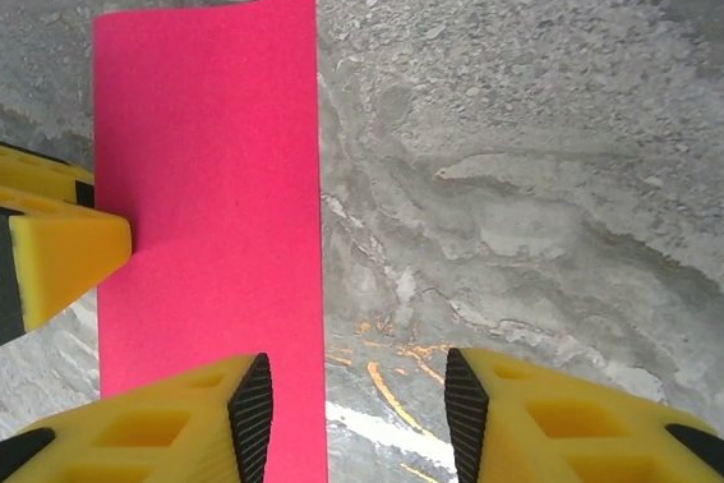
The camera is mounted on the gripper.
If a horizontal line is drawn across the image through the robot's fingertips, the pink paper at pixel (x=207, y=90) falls above it.
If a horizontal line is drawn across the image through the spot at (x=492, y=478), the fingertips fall above it.
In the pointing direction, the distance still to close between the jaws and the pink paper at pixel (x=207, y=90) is 0.102 metres.
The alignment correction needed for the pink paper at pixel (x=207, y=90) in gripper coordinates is 0.051 metres to the left and 0.028 metres up.
